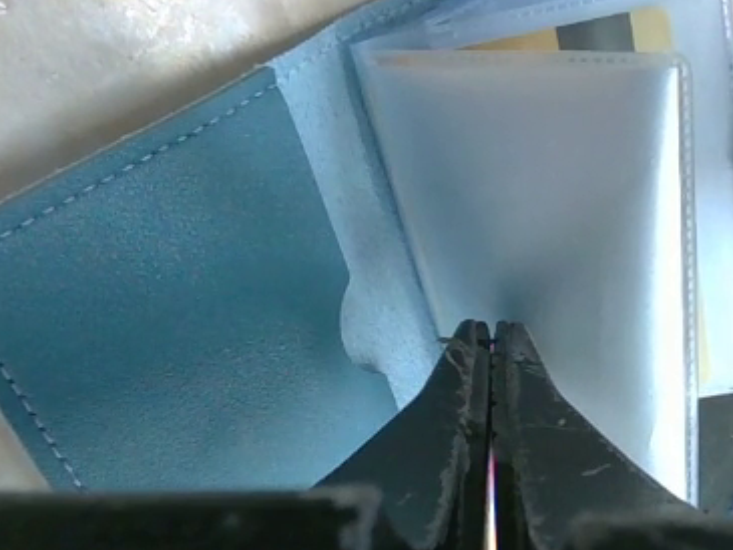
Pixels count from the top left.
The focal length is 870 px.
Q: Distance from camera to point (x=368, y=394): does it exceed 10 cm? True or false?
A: True
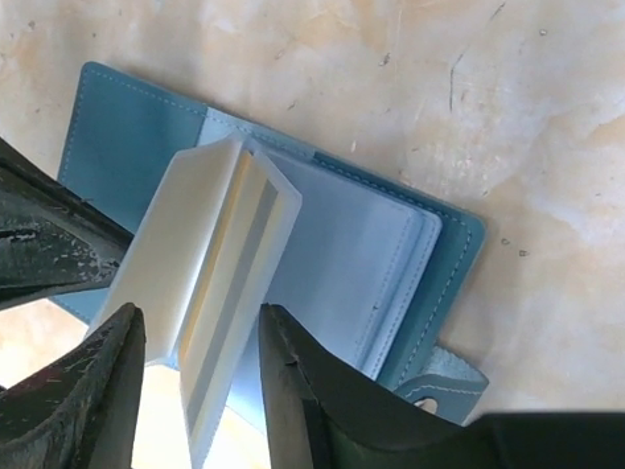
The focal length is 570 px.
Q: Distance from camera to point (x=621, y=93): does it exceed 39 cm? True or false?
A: False
